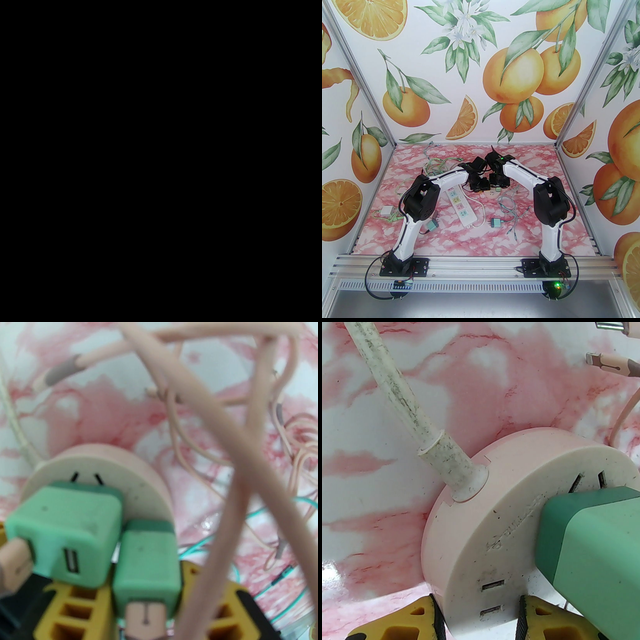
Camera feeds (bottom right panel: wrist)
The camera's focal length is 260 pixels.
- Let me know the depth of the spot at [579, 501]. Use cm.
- I'd estimate 7.2 centimetres.
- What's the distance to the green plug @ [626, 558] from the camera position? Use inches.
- Depth: 1.9 inches.
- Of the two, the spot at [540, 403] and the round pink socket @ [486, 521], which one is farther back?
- It would be the spot at [540, 403].
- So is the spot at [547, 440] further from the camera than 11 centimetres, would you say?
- no
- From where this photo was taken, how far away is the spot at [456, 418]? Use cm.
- 8.7 centimetres.
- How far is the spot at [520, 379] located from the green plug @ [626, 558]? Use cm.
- Roughly 7.3 centimetres.
